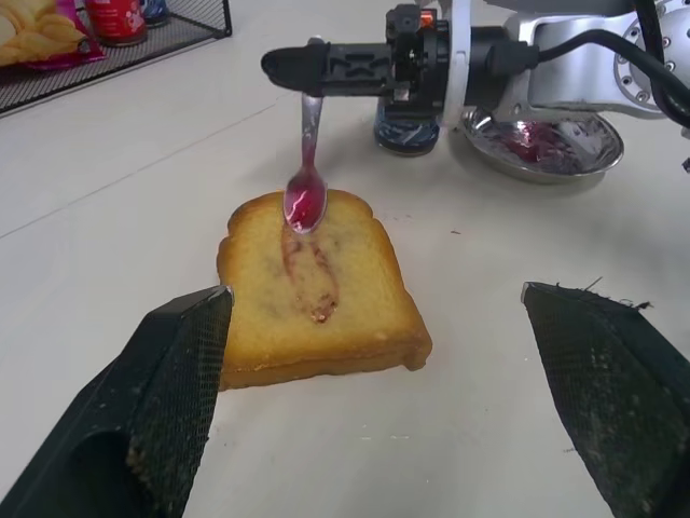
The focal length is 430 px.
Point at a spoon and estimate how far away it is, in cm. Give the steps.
Pixel: (306, 179)
Opposite edges: (305, 94), (305, 232)
Span in pixels = 232 - 94 = 138 px
True span ≈ 8.5 cm
Depth = focal length · true span / span in pixels = 430 · 8.5 / 138 = 26.5 cm
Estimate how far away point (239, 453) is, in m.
0.190
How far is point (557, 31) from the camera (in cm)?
21.2
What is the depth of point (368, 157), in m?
0.354
